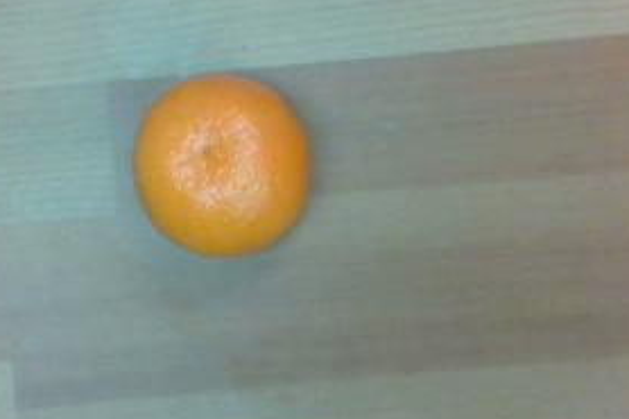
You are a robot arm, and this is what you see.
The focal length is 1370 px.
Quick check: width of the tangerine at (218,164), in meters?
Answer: About 0.050m, judging by the image.
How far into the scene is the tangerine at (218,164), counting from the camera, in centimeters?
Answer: It's about 37.4cm away.
